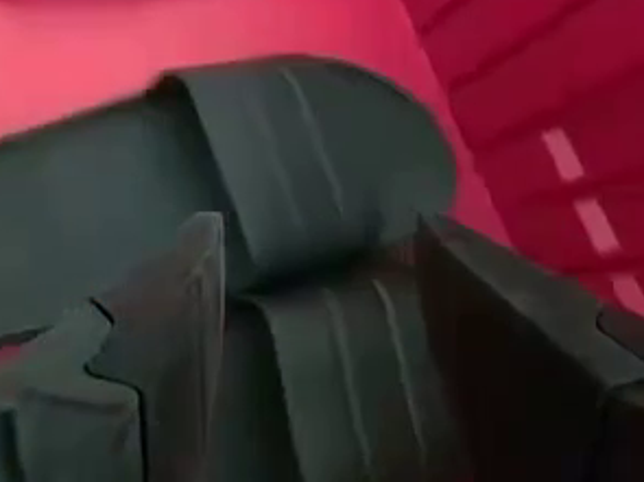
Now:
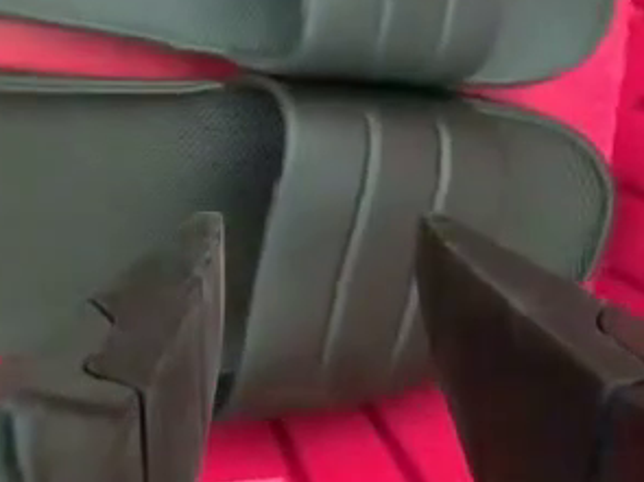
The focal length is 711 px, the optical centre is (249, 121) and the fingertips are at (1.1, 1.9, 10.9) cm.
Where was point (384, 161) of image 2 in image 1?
[346, 319]
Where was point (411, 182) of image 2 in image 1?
[370, 327]
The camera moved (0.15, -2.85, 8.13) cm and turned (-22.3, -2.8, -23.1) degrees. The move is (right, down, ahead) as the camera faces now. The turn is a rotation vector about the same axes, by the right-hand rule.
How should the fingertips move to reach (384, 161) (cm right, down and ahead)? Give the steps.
In image 1: (346, 319)
Lens distortion: small
With the camera's turn undone = (346, 319) rotated by (22.3, 2.8, 23.1) degrees = (348, 73)
Disparity in y = 73 − 161 = -88 px
Pixels from centre = 73 − 121 = -48 px
Depth = (focal length × move down − pixels from centre × move ahead) ÷ disparity = (711 × (-2.85) − (-48) × 8.13) ÷ (-88) = (-2026.35 − (-390.24)) ÷ (-88) = -1636.11 ÷ (-88) = 18.6 cm
Right of the camera = (x − centre x) × depth ÷ focal length = (384 − 249) × 18.6 ÷ 711 = 3.5 cm
Down from the camera = (y − centre y) × depth ÷ focal length = (161 − 121) × 18.6 ÷ 711 = 1.0 cm
Offset = (right, down, depth) − fingertips = (3.5, 1.0, 18.6) − (1.1, 1.9, 10.9) = (2.4, -0.9, 7.7) cm
Between the fingers? no
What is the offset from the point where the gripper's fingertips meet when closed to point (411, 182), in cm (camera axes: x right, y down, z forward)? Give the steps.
In image 1: (370, 327)
Lens distortion: small
With the camera's turn undone = (370, 327) rotated by (22.3, 2.8, 23.1) degrees = (366, 89)
Disparity in y = 89 − 182 = -93 px
Pixels from centre = 89 − 121 = -32 px
Depth = (focal length × move down − pixels from centre × move ahead) ÷ disparity = (711 × (-2.85) − (-32) × 8.13) ÷ (-93) = (-2026.35 − (-260.16)) ÷ (-93) = -1766.19 ÷ (-93) = 19.0 cm
Right of the camera = (x − centre x) × depth ÷ focal length = (411 − 249) × 19.0 ÷ 711 = 4.3 cm
Down from the camera = (y − centre y) × depth ÷ focal length = (182 − 121) × 19.0 ÷ 711 = 1.6 cm
Offset = (right, down, depth) − fingertips = (4.3, 1.6, 19.0) − (1.1, 1.9, 10.9) = (3.2, -0.3, 8.1) cm
Between the fingers? no
